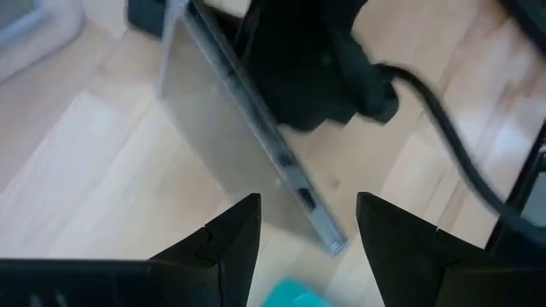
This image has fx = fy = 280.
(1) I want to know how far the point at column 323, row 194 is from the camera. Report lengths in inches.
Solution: About 11.2 inches.
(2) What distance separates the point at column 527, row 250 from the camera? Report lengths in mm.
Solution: Roughly 374 millimeters from the viewpoint.
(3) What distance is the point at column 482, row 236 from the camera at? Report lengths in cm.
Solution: Depth: 36.0 centimeters.
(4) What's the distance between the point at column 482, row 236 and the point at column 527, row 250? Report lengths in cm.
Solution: The distance is about 7.7 centimeters.
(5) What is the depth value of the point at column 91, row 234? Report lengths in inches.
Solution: Looks like 8.6 inches.
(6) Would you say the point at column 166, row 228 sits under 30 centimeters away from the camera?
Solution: yes
